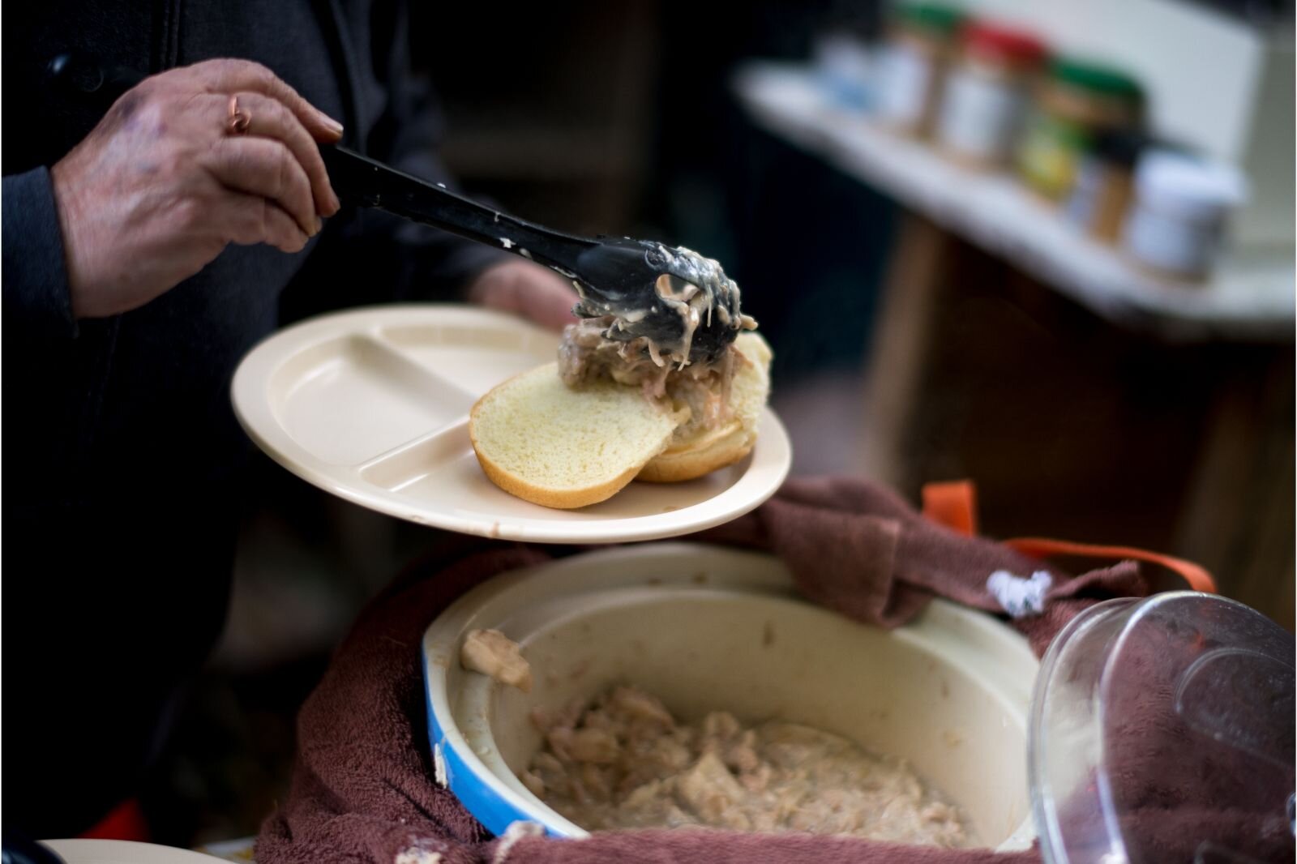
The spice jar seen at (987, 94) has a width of sixty-nine millimetres.
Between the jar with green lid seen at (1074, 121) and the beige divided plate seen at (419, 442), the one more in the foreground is the beige divided plate.
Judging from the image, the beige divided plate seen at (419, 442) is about two hundred forty-seven millimetres long.
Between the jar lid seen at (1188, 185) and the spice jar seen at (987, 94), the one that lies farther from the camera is the spice jar.
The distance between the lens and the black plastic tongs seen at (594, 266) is seven hundred thirty-seven millimetres.
